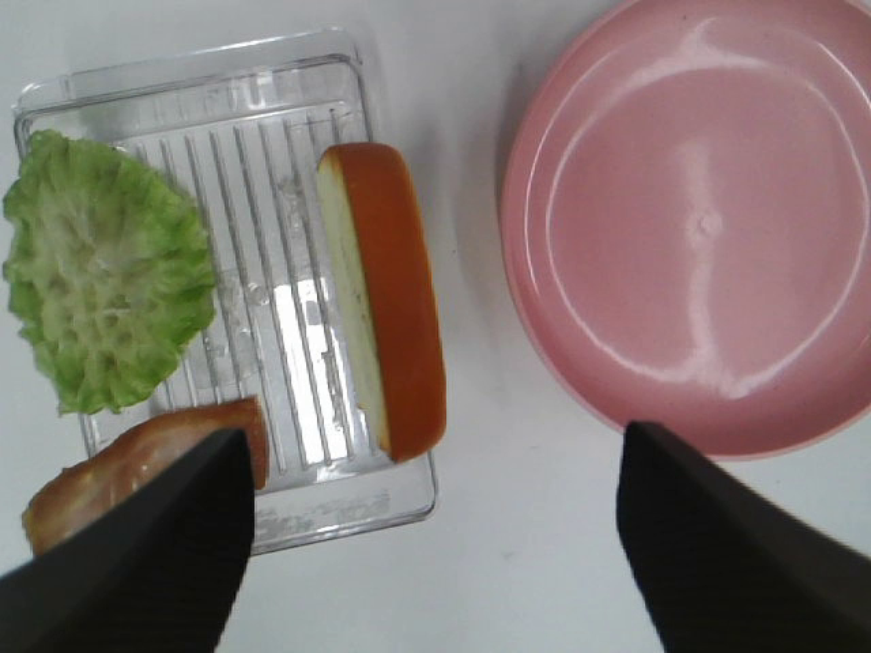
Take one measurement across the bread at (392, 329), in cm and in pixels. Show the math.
Physical size ≈ 9.3 cm
Endpoints: (358, 144), (415, 455)
Apparent size = √((415 - 358)² + (455 - 144)²) = 316 px
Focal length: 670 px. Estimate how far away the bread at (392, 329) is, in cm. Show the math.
Depth = focal length × physical size / apparent size = 670 × 9.3 / 316 = 19.7 cm
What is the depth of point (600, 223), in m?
0.315
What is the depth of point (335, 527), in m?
0.290
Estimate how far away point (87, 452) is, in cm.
31.2
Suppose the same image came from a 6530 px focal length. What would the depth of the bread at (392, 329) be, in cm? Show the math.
Depth = focal length × physical size / apparent size = 6530 × 9.3 / 316 = 192.2 cm
